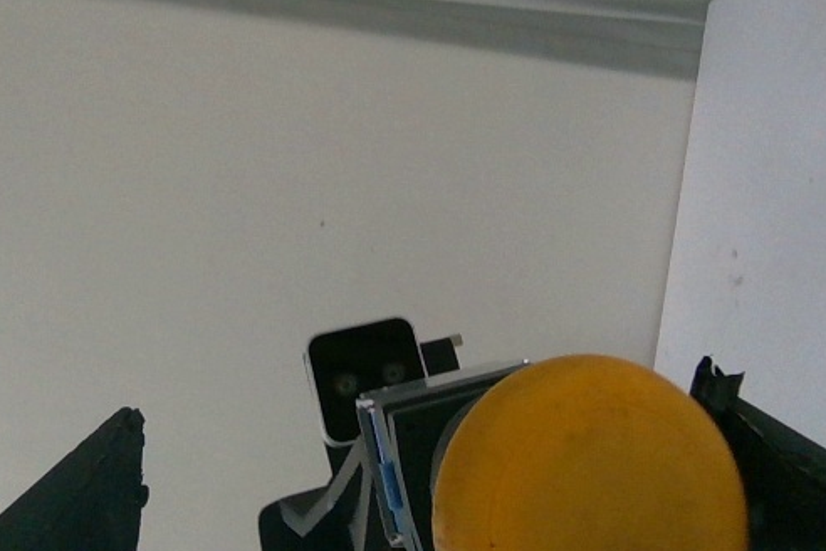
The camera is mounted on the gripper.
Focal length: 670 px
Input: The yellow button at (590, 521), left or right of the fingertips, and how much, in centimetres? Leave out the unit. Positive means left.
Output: -2.0
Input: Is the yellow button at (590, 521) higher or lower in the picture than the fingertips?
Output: lower
